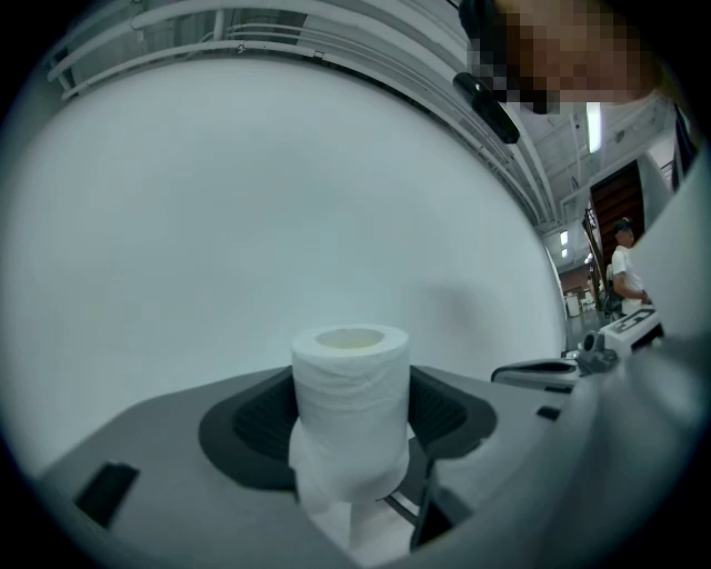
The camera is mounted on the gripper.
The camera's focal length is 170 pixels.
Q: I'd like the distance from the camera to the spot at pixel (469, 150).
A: Around 1031 millimeters.
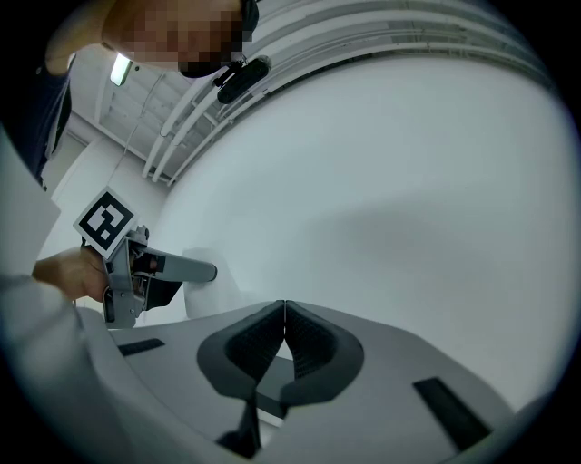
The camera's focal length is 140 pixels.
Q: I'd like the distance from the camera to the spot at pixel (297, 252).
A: Around 235 millimeters.
